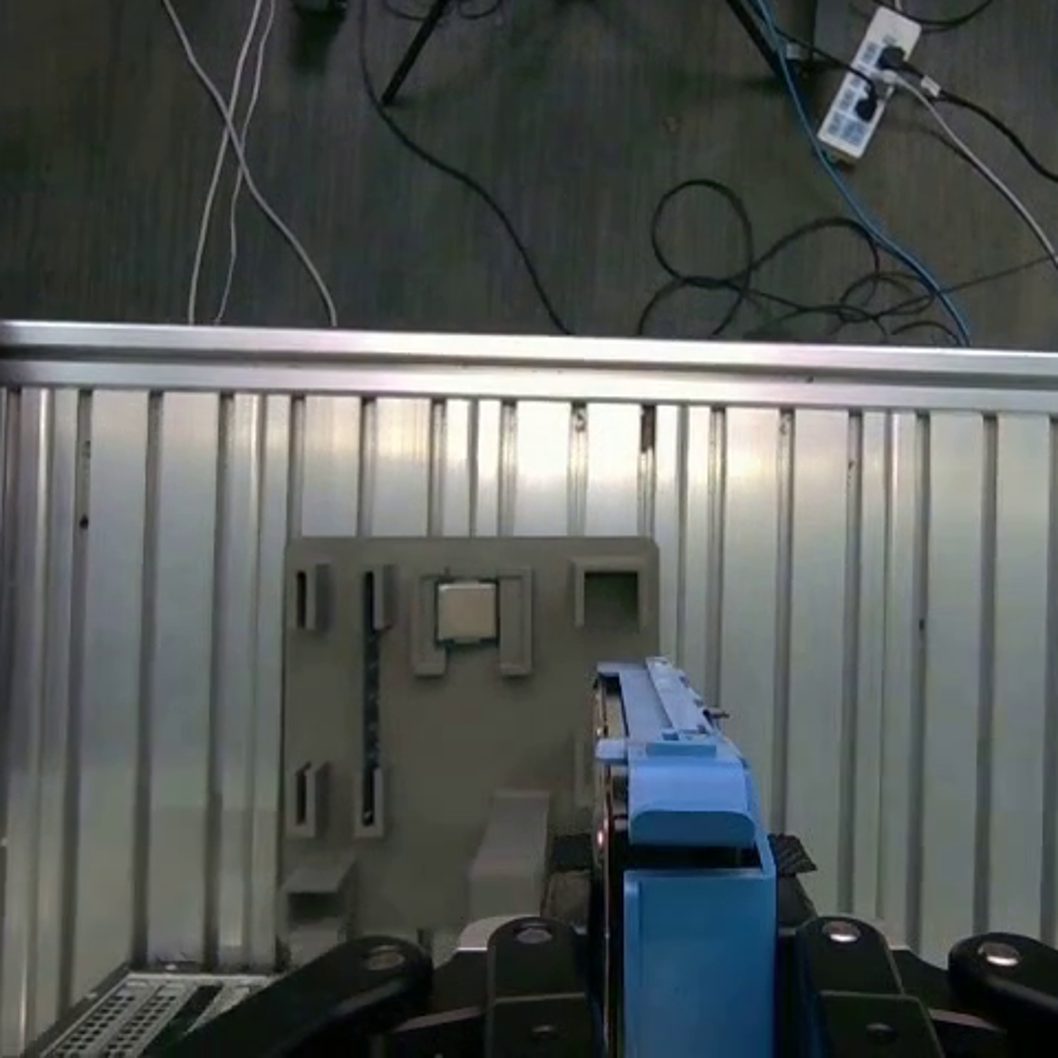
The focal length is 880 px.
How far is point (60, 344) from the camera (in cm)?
49.0
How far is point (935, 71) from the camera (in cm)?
136.7
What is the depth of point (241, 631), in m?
0.492
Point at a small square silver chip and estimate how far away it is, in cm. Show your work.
Position in the image: (468, 611)
Endpoints: (466, 580), (466, 644)
Span in pixels = 644 - 580 = 64 px
True span ≈ 3.5 cm
Distance from the camera = focal length · true span / span in pixels = 880 · 3.5 / 64 = 48.1 cm
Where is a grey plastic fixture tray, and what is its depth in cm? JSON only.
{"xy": [468, 752], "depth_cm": 48.6}
